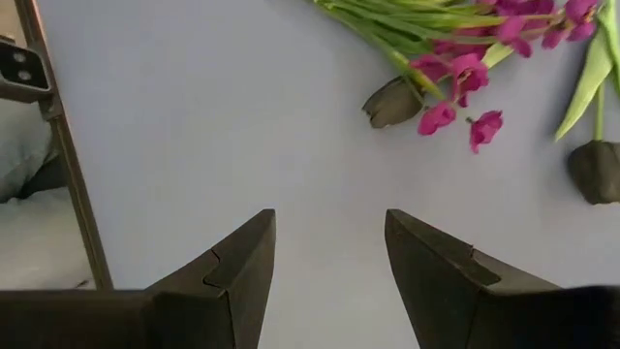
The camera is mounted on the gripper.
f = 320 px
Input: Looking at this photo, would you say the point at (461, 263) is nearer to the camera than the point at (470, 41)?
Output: yes
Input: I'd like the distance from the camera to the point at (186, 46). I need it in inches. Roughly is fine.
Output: 12
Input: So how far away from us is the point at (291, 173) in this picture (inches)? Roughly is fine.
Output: 11
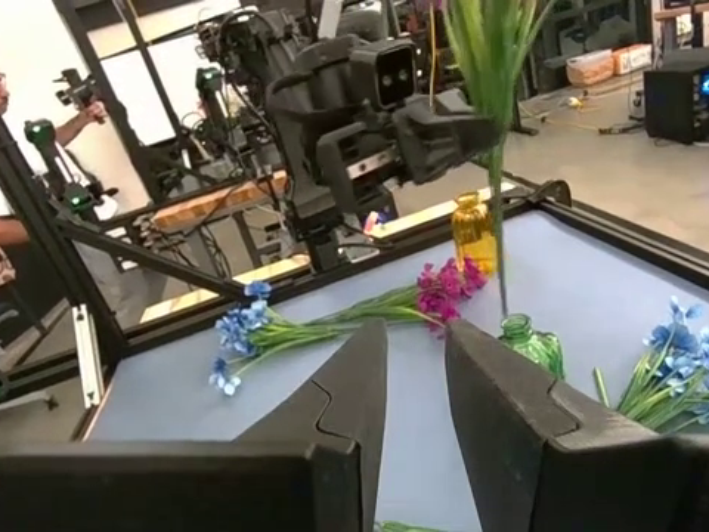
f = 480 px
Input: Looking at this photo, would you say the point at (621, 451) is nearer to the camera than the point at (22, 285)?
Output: yes
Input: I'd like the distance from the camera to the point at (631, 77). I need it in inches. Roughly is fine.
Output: 193
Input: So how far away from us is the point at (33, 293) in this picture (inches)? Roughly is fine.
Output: 138
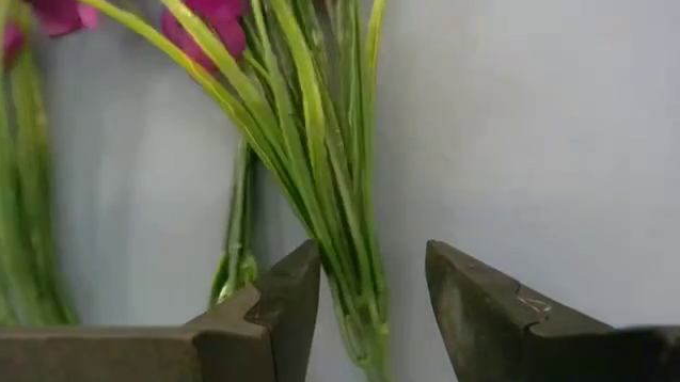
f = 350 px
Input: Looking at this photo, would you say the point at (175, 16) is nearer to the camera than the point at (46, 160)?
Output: yes
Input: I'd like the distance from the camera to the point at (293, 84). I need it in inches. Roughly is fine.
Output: 4
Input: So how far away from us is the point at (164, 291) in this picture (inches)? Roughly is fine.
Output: 5
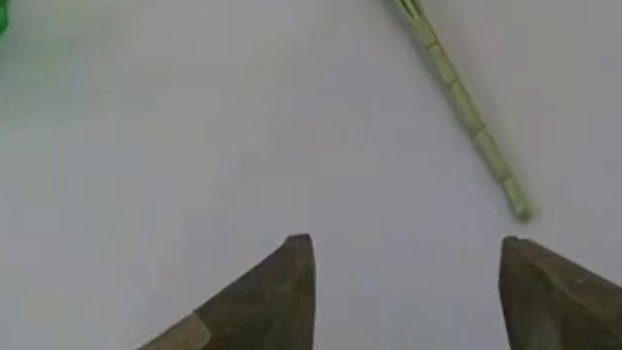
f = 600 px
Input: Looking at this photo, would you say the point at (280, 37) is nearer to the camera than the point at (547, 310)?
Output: no
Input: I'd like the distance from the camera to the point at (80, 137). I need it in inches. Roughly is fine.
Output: 10
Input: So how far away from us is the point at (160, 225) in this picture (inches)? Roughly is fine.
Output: 9
